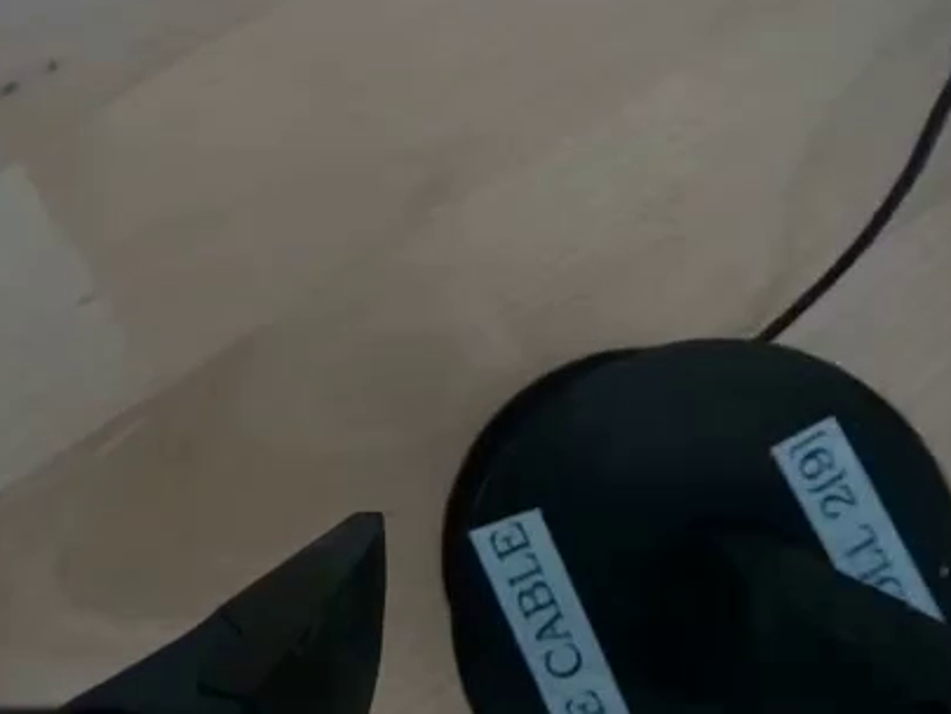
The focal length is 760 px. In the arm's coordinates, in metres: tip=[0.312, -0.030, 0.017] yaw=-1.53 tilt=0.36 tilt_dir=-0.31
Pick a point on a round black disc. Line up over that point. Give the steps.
Round black disc: pixel (705, 576)
Spot straight below the gripper: (535, 548)
Gap right in the image ≈ 0.018 m
Gap up in the image ≈ -0.001 m
Image right, in the arm's axes = (cos(yaw), sin(yaw)) = (cos(-1.53), sin(-1.53)) = (0.041, -0.999)
Image up, in the arm's axes = (-sin(yaw), cos(yaw)) = (0.999, 0.041)
Move = gap right * image right + gap up * image up = 0.018 * (0.041, -0.999) + (-0.001) * (0.999, 0.041) = (0.000, -0.018) m
New position = tip + move = (0.312, -0.030) + (0.000, -0.018) = (0.312, -0.048) m
Length of the move = sqrt(0.000^2 + (-0.018)^2) = 0.018 m
Lined up to begin with (within 0.02 m)? 0.018 < 0.02, so yes
